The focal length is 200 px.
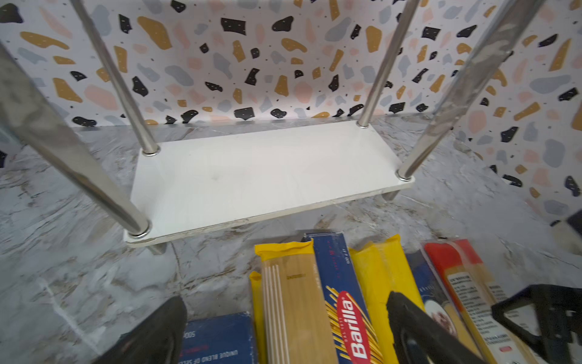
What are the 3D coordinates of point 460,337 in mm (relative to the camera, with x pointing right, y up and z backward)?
(241, -193, -283)

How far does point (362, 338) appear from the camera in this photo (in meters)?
0.255

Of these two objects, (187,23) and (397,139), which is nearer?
(187,23)

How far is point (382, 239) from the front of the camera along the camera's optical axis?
38.8 cm

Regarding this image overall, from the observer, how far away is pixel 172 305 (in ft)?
0.273

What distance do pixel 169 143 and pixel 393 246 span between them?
0.439m

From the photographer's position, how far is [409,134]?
59.9cm

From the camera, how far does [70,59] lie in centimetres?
42.0

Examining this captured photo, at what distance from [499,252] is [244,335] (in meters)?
0.492

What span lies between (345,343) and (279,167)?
0.268 m

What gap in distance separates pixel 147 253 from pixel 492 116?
0.901 meters

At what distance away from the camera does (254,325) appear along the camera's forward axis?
0.278 metres

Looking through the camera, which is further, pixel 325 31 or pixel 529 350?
pixel 325 31

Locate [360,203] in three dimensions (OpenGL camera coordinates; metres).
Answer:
(0.154, -0.030, -0.433)

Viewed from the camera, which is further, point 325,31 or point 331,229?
point 325,31

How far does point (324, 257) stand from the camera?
316 millimetres

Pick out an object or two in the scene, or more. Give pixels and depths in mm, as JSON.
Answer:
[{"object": "PASTATIME bag", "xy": [296, 299], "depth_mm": 264}]

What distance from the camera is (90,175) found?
7.86 inches
